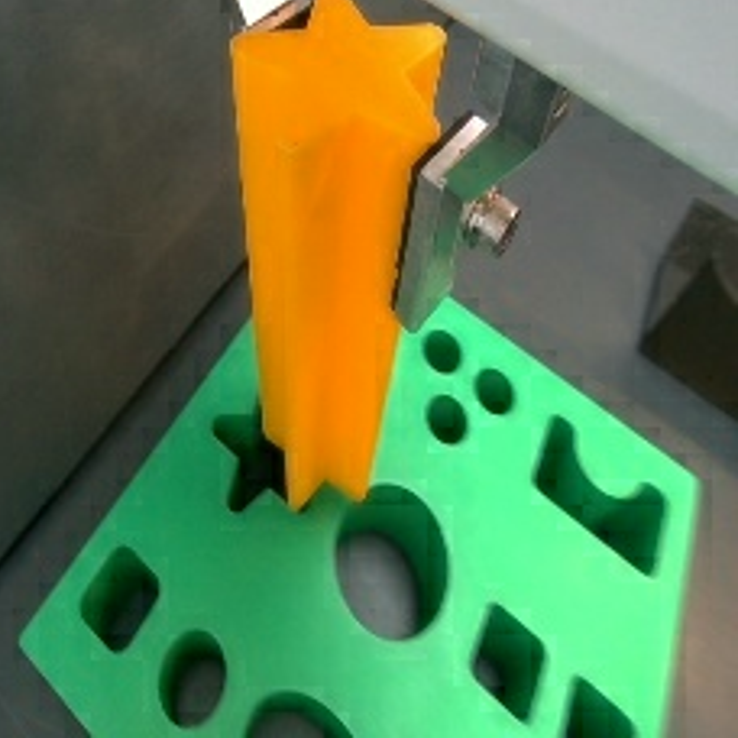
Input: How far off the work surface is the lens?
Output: 28.2 centimetres
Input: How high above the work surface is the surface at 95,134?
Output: 9.1 centimetres
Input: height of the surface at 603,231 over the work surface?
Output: 0.0 centimetres
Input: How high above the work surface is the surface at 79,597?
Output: 5.1 centimetres
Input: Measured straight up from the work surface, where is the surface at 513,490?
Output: 4.9 centimetres
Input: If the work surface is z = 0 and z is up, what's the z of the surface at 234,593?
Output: 5.0 centimetres
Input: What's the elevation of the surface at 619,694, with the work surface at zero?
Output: 4.9 centimetres
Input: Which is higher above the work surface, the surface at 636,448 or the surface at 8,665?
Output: The surface at 636,448
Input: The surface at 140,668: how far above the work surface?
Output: 5.1 centimetres
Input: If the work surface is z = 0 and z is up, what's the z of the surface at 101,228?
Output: 6.5 centimetres
